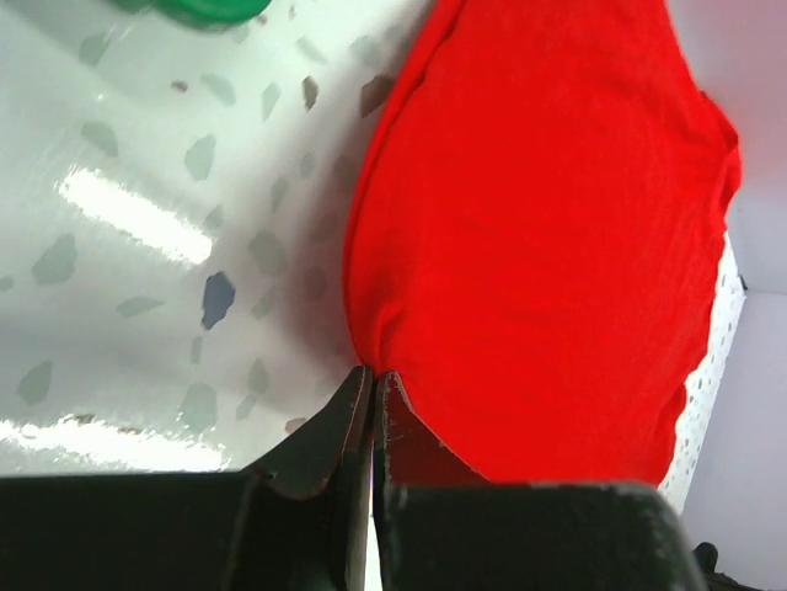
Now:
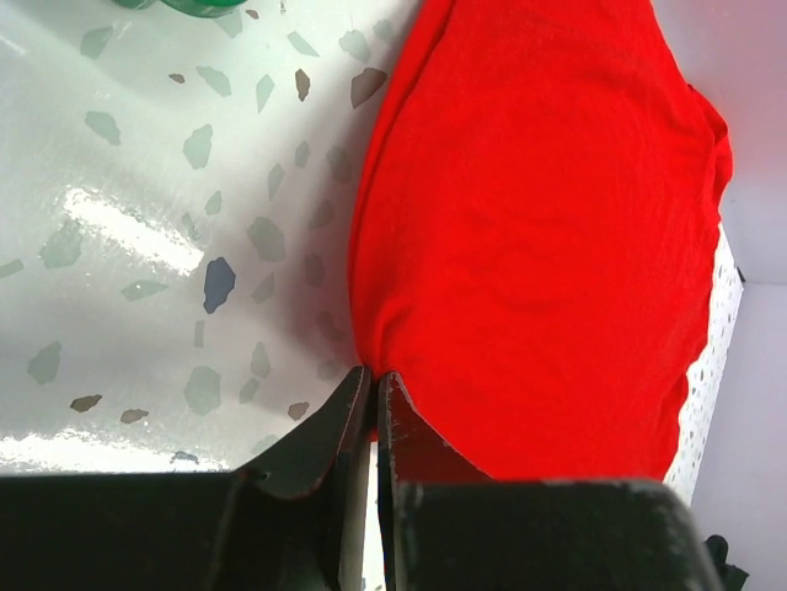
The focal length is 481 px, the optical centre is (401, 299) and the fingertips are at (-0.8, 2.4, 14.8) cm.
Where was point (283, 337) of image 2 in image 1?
[282, 353]
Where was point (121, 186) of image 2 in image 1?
[118, 199]
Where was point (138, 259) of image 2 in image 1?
[134, 274]
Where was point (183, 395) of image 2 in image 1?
[178, 413]
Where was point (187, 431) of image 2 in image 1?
[182, 449]
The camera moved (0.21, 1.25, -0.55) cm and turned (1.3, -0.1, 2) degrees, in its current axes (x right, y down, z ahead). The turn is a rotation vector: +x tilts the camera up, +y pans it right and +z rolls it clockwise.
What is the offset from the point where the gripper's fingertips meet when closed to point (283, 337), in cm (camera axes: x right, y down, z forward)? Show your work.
In image 1: (282, 353)
Lens distortion: small
With the camera's turn undone = (282, 353) rotated by (-1.3, 0.1, -2) degrees = (285, 368)
Disparity in y = 368 - 337 = 31 px
Pixels from centre = 368 - 299 = 69 px
Depth = (focal length * move down - pixels from centre * move ahead) / disparity = (481 * 1.25 - 69 * (-0.55)) / 31 = (601.25 - (-37.95)) / 31 = 639.2 / 31 = 20.6 cm
Right of the camera = (x - centre x) * depth / focal length = (283 - 401) * 20.6 / 481 = -5.1 cm
Down from the camera = (y - centre y) * depth / focal length = (337 - 299) * 20.6 / 481 = 1.6 cm
From the fingertips = (right, down, depth) - fingertips = (-5.1, 1.6, 20.6) - (-0.8, 2.4, 14.8) = (-4.3, -0.8, 5.8) cm
If I closed now, would that point be between the fingertips? no
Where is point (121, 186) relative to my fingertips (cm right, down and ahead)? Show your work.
In image 1: (118, 199)
Lens distortion: small
With the camera's turn undone = (118, 199) rotated by (-1.3, 0.1, -2) degrees = (117, 220)
Disparity in y = 220 - 186 = 34 px
Pixels from centre = 220 - 299 = -79 px
Depth = (focal length * move down - pixels from centre * move ahead) / disparity = (481 * 1.25 - (-79) * (-0.55)) / 34 = (601.25 - 43.45) / 34 = 557.8 / 34 = 16.4 cm
Right of the camera ≈ -9.7 cm
Down from the camera ≈ -3.9 cm
From the fingertips = (right, down, depth) - fingertips = (-9.7, -3.9, 16.4) - (-0.8, 2.4, 14.8) = (-8.9, -6.3, 1.6) cm
If I closed now, would that point be between the fingertips? no
